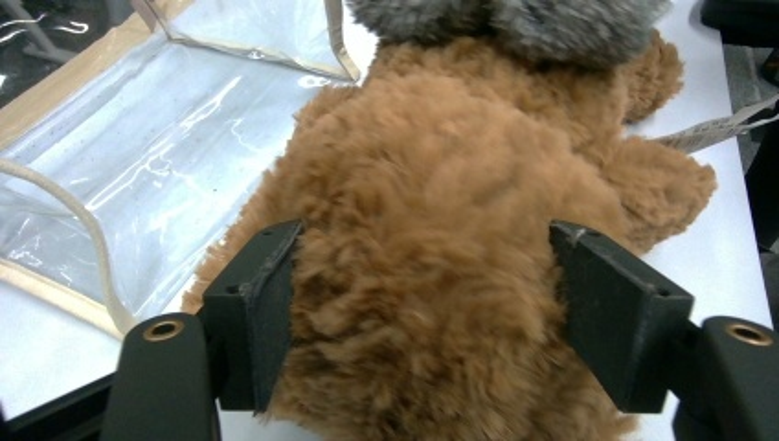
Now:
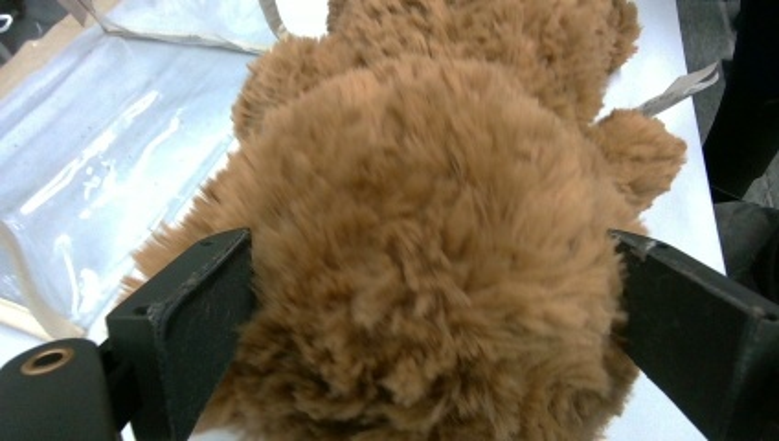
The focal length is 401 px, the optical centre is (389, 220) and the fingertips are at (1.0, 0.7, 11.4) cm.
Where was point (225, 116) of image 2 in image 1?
[281, 131]
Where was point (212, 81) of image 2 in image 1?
[270, 95]
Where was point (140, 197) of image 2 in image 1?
[200, 202]
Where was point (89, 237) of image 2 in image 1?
[149, 239]
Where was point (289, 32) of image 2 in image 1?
[348, 55]
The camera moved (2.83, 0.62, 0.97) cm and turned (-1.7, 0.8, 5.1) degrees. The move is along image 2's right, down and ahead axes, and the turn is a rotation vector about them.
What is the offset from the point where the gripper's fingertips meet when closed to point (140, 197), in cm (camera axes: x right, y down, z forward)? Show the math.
Same point in image 1: (200, 202)
Lens distortion: small
With the camera's turn undone = (200, 202) rotated by (1.7, -0.8, -5.1) degrees = (192, 207)
Disparity in x = 192 - 140 = 52 px
Pixels from centre = 192 - 389 = -197 px
Depth = (focal length × move right - pixels from centre × move ahead) / disparity = (401 × 2.83 - (-197) × 0.97) / 52 = (1134.83 - (-191.09)) / 52 = 1325.92 / 52 = 25.5 cm
Right of the camera ≈ -16.1 cm
Down from the camera ≈ -1.5 cm
Offset = (right, down, depth) - fingertips = (-16.1, -1.5, 25.5) - (1.0, 0.7, 11.4) = (-17.1, -2.2, 14.1) cm
Would the fingertips close on that exact spot? no
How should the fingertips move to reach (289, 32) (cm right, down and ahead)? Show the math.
Same point in image 1: (348, 55)
Lens distortion: small
With the camera's turn undone = (348, 55) rotated by (1.7, -0.8, -5.1) degrees = (327, 45)
Disparity in x = 327 - 289 = 38 px
Pixels from centre = 327 - 389 = -62 px
Depth = (focal length × move right - pixels from centre × move ahead) / disparity = (401 × 2.83 - (-62) × 0.97) / 38 = (1134.83 - (-60.14)) / 38 = 1194.97 / 38 = 31.4 cm
Right of the camera ≈ -7.9 cm
Down from the camera ≈ -14.9 cm
Offset = (right, down, depth) - fingertips = (-7.9, -14.9, 31.4) - (1.0, 0.7, 11.4) = (-8.9, -15.6, 20.0) cm
Would the fingertips close on that exact spot? no
